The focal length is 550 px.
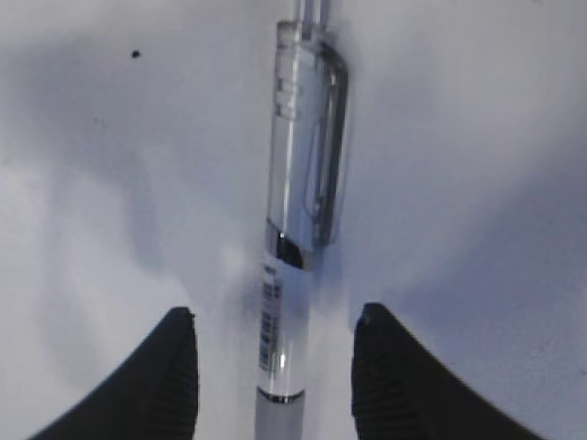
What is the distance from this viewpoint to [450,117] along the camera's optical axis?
119 mm

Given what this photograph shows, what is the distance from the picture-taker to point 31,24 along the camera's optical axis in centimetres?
13.0

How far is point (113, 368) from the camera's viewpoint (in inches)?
5.90

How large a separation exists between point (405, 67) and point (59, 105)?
0.271 ft

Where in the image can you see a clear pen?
(296, 236)

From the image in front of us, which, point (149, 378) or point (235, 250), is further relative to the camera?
point (235, 250)

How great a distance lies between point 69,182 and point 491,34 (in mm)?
104

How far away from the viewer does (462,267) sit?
127mm

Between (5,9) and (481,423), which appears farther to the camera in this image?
(5,9)

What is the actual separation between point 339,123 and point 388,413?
6.0 centimetres

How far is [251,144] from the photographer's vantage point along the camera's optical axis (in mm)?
128

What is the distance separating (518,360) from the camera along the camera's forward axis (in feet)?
0.426

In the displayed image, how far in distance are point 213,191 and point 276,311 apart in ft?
0.106

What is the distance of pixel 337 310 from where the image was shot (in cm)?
13.4

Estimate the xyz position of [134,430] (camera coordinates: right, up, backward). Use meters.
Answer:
(-0.021, -0.028, -0.074)

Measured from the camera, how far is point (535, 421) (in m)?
0.133

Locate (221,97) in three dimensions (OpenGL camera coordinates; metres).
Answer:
(-0.017, 0.028, -0.127)

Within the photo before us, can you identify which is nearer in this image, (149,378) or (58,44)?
(149,378)
